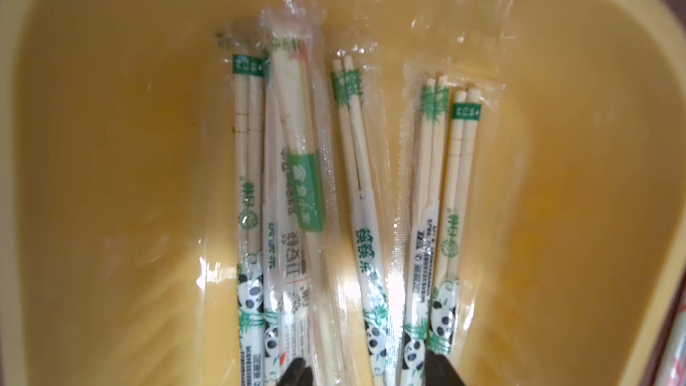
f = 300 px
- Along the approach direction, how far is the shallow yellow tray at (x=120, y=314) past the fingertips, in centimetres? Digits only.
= 1.0
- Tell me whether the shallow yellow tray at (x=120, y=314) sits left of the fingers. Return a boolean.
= true
